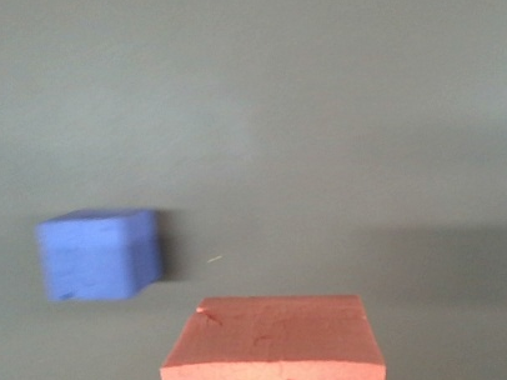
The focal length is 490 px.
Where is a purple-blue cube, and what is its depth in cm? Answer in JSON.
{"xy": [99, 255], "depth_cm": 34.2}
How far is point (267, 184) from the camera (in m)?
0.38
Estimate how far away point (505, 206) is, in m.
0.38
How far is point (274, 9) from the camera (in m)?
0.36
